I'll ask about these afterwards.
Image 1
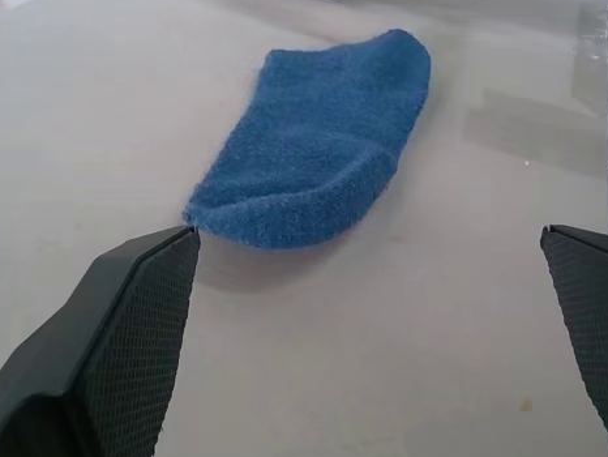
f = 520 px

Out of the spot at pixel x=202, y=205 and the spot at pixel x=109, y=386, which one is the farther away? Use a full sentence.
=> Of the spot at pixel x=202, y=205 and the spot at pixel x=109, y=386, the camera is farther from the spot at pixel x=202, y=205.
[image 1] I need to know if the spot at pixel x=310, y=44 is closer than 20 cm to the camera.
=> no
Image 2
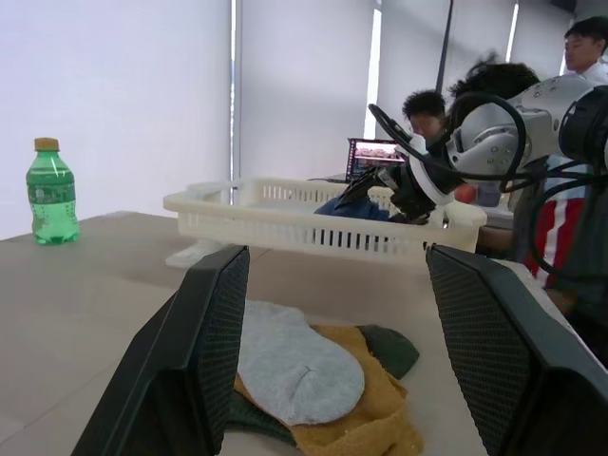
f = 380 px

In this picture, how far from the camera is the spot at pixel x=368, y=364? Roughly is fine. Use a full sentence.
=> The z-distance from the camera to the spot at pixel x=368, y=364 is 29 cm.
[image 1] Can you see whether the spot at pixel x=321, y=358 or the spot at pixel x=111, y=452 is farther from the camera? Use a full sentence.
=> For the spot at pixel x=321, y=358 versus the spot at pixel x=111, y=452, the deeper object is the spot at pixel x=321, y=358.
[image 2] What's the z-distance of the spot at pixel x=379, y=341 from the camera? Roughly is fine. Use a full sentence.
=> The distance between the lens and the spot at pixel x=379, y=341 is 35 cm.
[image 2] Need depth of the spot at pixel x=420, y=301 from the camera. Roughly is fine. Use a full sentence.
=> The camera depth at the spot at pixel x=420, y=301 is 46 cm.
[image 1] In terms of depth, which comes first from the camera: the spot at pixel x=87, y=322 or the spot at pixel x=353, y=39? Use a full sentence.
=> Comparing the spot at pixel x=87, y=322 with the spot at pixel x=353, y=39, the nearer to the camera is the spot at pixel x=87, y=322.
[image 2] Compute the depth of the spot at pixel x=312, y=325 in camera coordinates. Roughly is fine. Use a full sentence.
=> The picture puts the spot at pixel x=312, y=325 at a depth of 38 cm.
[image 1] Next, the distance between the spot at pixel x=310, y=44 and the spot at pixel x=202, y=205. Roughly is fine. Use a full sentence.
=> Going straight from the spot at pixel x=310, y=44 to the spot at pixel x=202, y=205 covers 16 cm.
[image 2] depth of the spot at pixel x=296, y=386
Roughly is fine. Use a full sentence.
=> Looking through the camera, the spot at pixel x=296, y=386 is about 26 cm away.
